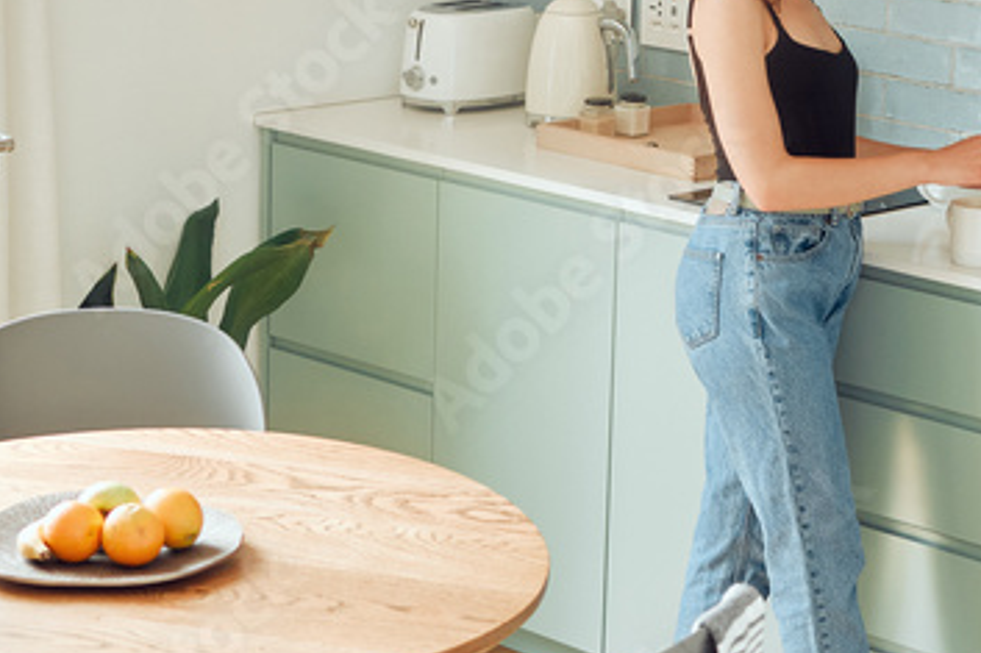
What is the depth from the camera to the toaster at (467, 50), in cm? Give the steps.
Opposite edges: (401, 56), (528, 56)
Physical size across the view ≈ 23.7 cm
Size in pixels = 528 − 401 = 127 px
Focal length ≈ 2400 px
Depth = focal length × physical size / size in pixels = 2400 × 23.7 / 127 = 447.9 cm
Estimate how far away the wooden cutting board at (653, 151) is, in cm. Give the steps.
Opposite edges: (540, 147), (709, 135)
Physical size across the view ≈ 29.1 cm
Size in pixels = √((709 − 540)² + (147 − 135)²) = 169 px
Depth = focal length × physical size / size in pixels = 2400 × 29.1 / 169 = 413.3 cm
